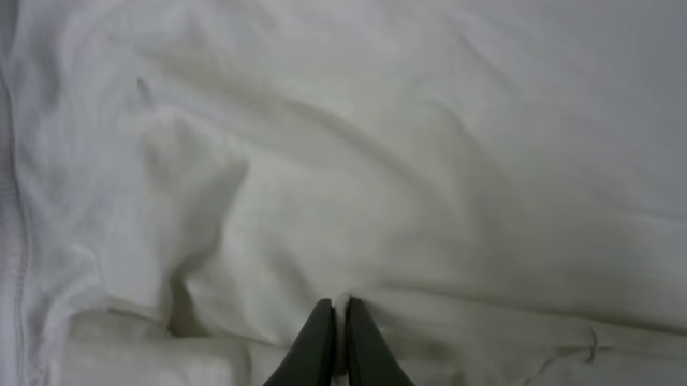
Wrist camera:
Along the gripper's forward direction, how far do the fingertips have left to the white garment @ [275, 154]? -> Around 5.2 cm to go.
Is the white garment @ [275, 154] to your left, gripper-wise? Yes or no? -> Yes
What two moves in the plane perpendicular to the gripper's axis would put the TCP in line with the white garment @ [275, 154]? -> The gripper should go 2.5 cm to the left and 2.8 cm up.
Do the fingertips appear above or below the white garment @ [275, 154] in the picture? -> The fingertips appear below the white garment @ [275, 154] in the picture.
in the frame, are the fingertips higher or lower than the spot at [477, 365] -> The fingertips are higher in the frame.
